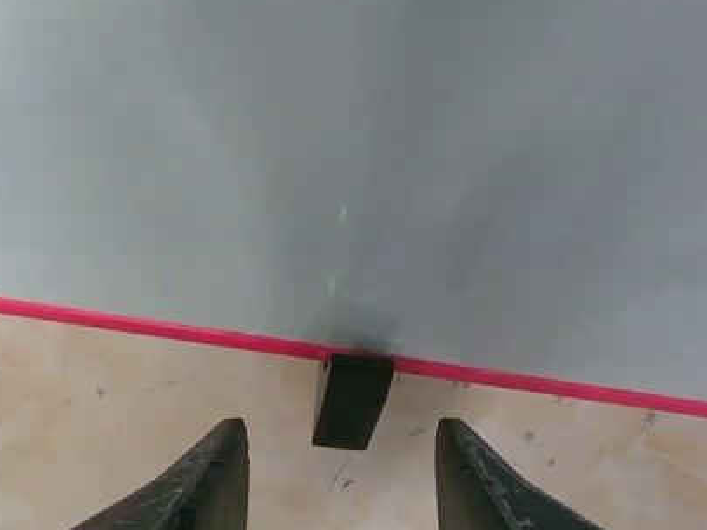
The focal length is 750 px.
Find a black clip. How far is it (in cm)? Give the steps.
Position in the image: (351, 397)
Opposite edges: (322, 395), (382, 407)
Apparent size = √((382 - 322)² + (407 - 395)²) = 61 px
Real size ≈ 1.5 cm
Depth = focal length · real size / apparent size = 750 · 1.5 / 61 = 18.4 cm
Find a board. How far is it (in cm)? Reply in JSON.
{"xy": [356, 99], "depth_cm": 17.2}
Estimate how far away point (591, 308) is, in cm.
18.7
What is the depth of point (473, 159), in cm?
17.6
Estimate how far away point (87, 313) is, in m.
0.187
